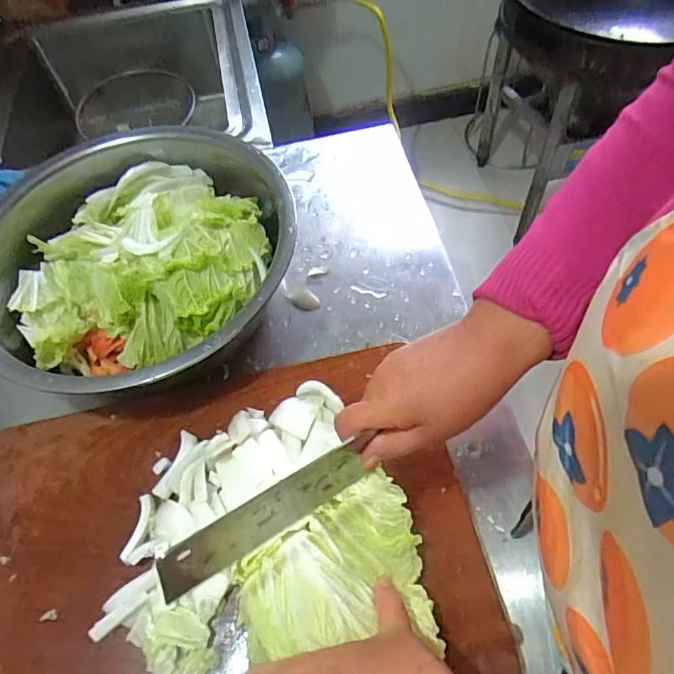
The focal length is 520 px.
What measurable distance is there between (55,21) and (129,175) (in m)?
0.571

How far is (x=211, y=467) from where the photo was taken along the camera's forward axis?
52.3 cm

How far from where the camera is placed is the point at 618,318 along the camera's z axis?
0.251 m

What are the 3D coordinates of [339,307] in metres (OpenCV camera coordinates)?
(0.002, -0.037, 0.656)

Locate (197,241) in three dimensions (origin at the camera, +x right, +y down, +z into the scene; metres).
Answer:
(-0.156, -0.107, 0.572)

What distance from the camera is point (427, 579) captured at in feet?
1.549

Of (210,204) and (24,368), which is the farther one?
(210,204)

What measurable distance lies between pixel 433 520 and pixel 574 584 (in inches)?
8.10

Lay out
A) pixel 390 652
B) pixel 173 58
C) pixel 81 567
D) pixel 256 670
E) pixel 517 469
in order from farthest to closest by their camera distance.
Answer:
pixel 173 58
pixel 517 469
pixel 81 567
pixel 256 670
pixel 390 652

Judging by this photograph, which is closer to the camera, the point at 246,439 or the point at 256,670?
the point at 256,670

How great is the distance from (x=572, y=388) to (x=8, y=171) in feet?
2.790

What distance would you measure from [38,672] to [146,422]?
0.745 feet

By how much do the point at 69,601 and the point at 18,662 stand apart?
0.056m

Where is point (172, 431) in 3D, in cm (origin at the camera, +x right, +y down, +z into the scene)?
(-17.7, 10.0, 56.2)

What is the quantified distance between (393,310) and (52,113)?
0.911 meters

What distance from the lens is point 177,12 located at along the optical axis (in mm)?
1005

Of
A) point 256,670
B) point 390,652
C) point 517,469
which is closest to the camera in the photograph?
point 390,652

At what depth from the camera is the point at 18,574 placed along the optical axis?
496mm

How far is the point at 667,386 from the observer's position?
208 mm

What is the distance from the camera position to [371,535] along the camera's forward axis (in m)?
0.456

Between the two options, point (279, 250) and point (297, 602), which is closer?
point (297, 602)

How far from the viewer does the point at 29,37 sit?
3.236 feet

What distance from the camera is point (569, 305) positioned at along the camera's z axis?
34.2 centimetres
